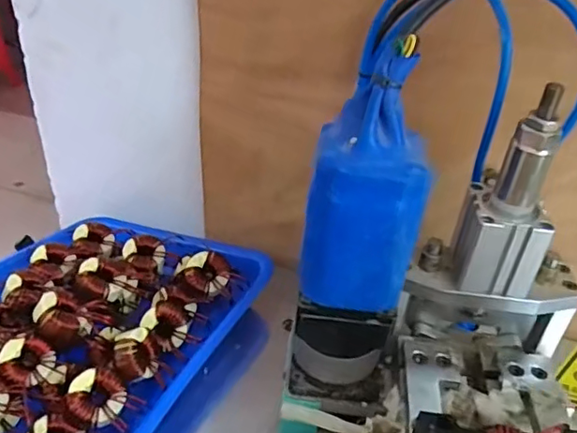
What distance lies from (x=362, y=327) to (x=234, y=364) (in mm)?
205

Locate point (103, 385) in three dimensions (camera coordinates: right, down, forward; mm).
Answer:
(-131, 120, 403)

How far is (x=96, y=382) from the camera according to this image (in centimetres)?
40.2

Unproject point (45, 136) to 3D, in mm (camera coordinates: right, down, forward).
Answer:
(-264, -87, 618)

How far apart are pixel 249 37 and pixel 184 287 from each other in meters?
0.222

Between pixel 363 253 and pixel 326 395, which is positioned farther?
pixel 326 395

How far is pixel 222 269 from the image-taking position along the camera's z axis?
1.679ft

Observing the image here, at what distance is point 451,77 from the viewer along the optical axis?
1.510 feet

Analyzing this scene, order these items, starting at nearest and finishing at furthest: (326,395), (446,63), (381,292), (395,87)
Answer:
1. (395,87)
2. (381,292)
3. (326,395)
4. (446,63)

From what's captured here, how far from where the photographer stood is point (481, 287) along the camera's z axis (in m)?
0.355

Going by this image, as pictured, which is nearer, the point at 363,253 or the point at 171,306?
the point at 363,253

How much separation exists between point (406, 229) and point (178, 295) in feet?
0.873

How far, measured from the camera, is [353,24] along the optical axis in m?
0.423

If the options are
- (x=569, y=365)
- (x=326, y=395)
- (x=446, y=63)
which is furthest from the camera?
(x=569, y=365)

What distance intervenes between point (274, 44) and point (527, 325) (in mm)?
285

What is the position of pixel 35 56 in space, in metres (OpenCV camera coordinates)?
(-0.251, -0.158, 0.563)

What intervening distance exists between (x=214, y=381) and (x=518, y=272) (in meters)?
0.266

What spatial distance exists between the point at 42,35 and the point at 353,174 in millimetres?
413

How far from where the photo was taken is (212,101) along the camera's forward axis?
1.675 ft

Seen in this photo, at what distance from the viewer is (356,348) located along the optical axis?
1.136 feet

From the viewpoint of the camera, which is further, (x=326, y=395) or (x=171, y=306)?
(x=171, y=306)

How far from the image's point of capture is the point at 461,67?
0.457 metres

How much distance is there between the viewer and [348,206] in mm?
289
